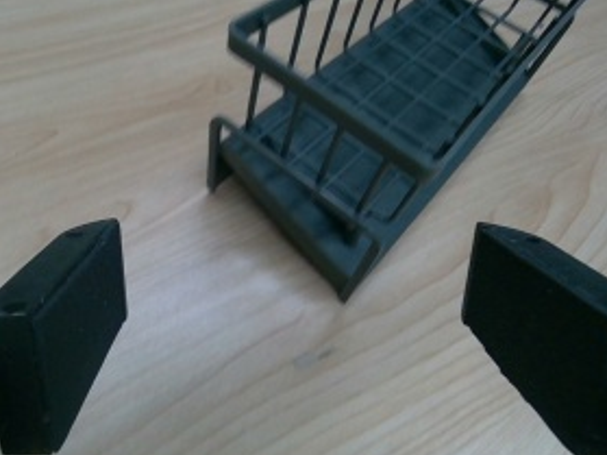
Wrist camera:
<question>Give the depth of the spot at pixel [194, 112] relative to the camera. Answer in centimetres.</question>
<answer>28.1</answer>
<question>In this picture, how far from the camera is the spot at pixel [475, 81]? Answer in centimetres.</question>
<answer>29.9</answer>
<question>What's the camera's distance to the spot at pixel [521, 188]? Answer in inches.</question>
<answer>12.0</answer>
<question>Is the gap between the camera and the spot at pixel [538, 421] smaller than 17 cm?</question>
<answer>No.</answer>
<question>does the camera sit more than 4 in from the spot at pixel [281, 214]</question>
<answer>Yes.</answer>
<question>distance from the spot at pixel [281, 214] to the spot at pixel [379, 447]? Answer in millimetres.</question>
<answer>112</answer>
